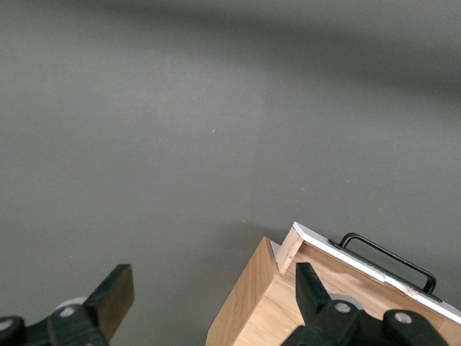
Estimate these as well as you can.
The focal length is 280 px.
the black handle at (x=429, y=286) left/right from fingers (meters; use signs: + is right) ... 0.33
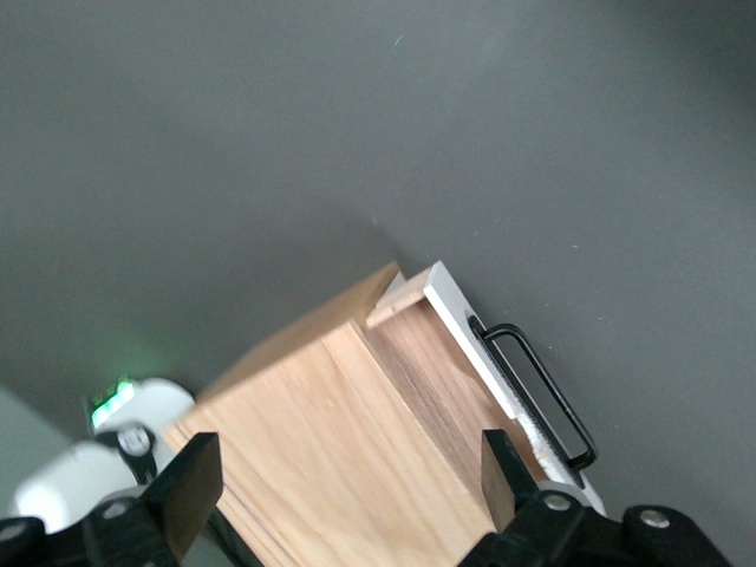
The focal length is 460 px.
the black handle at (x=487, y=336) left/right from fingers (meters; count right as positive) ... 0.10
